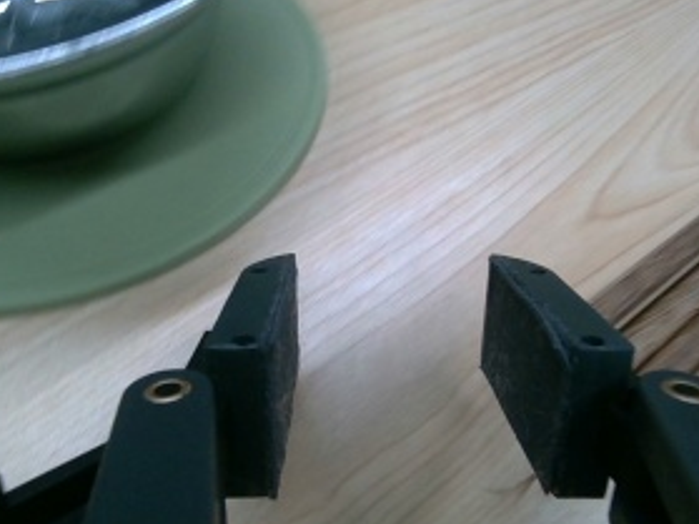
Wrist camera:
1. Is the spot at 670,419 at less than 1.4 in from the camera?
no
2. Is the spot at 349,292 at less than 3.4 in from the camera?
no
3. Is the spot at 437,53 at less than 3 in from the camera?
no
